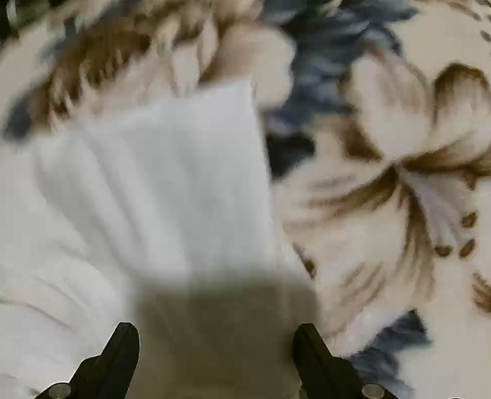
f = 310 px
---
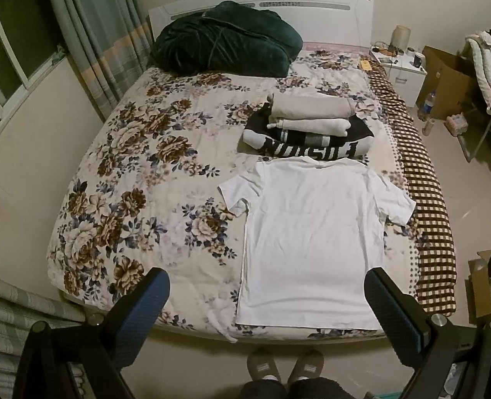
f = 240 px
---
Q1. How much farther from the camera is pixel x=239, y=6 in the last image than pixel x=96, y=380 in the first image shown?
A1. 46.2 inches

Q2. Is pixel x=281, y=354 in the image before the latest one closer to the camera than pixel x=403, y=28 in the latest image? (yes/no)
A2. yes

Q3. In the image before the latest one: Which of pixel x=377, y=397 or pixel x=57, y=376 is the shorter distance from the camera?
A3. pixel x=377, y=397

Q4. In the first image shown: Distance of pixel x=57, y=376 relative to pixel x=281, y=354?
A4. approximately 4.3 inches

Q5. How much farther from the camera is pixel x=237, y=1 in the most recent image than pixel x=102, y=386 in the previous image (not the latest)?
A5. 50.7 inches

